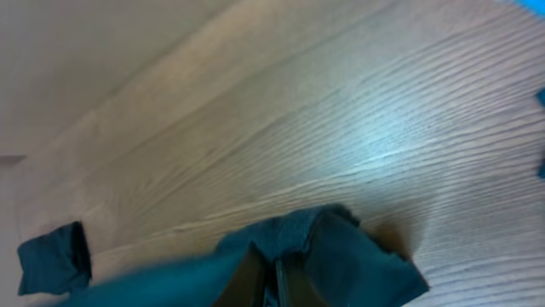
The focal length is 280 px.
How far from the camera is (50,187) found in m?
0.830

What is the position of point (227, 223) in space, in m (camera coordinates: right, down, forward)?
(-0.080, 0.137, 0.527)

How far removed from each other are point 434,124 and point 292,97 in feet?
0.720

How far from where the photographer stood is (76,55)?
555 mm

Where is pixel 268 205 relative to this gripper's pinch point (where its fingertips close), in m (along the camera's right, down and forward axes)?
(-0.002, 0.060, 0.394)

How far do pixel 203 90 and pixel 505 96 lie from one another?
489 mm

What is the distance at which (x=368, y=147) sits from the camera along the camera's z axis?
0.415m

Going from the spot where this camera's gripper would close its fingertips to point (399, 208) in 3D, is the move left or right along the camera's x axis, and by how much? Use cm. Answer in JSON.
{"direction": "right", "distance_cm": 18.5}

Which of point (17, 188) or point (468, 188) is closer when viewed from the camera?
point (468, 188)

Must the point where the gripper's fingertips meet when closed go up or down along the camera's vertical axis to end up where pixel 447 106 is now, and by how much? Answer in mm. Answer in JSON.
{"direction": "up", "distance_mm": 97}

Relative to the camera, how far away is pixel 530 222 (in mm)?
327

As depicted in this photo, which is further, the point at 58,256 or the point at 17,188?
the point at 17,188

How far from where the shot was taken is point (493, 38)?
35.0 cm

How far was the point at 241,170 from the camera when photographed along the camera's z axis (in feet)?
1.697

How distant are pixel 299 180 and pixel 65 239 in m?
0.647

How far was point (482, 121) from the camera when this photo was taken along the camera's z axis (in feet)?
1.153

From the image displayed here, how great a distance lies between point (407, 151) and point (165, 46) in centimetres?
53.2

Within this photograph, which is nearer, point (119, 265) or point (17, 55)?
point (17, 55)

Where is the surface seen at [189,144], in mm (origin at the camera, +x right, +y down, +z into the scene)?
(-169, -16, 579)

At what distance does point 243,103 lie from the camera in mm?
521

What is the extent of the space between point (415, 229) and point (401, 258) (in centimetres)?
4.6

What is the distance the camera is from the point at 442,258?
1.199 ft

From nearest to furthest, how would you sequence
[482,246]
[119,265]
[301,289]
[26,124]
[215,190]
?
1. [301,289]
2. [482,246]
3. [215,190]
4. [119,265]
5. [26,124]

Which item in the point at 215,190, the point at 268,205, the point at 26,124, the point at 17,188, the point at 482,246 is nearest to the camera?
the point at 482,246

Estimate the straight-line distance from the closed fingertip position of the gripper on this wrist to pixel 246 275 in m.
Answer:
0.030

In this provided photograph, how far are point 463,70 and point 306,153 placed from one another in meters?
0.246

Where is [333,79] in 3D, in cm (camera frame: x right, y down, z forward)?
(10.2, -11.6, 44.4)
